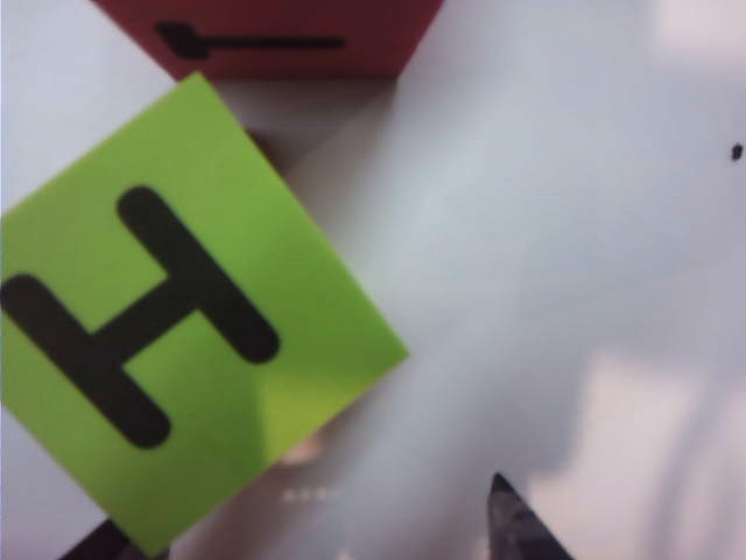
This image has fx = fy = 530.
1. After spinning the image a half circle, would the red block located at column 216, row 37 lie right or left of centre?
right
2. Would the green block located at column 234, row 407 survive a crop that discards the left half of the image?
no
